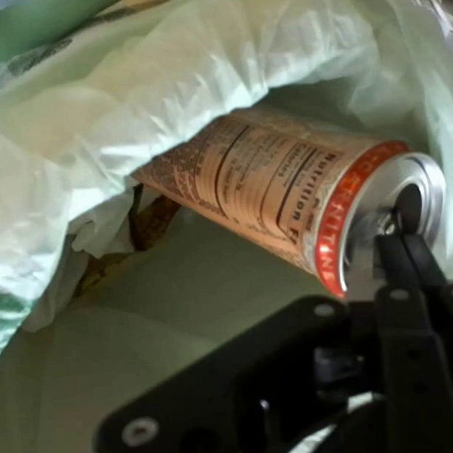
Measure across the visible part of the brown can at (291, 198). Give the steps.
Actual span ≈ 4.6 cm
Edge pixels: (263, 247), (333, 126)
Apparent span = √((333 - 263)² + (247 - 126)²) = 140 px
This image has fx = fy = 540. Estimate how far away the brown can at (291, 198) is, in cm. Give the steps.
Distance from the camera = focal length · actual span / apparent span = 540 · 4.6 / 140 = 17.7 cm
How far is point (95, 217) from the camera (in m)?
0.285
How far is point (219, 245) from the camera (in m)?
0.328
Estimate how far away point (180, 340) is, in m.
0.297
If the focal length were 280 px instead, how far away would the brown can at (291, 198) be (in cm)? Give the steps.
Distance from the camera = focal length · actual span / apparent span = 280 · 4.6 / 140 = 9.2 cm
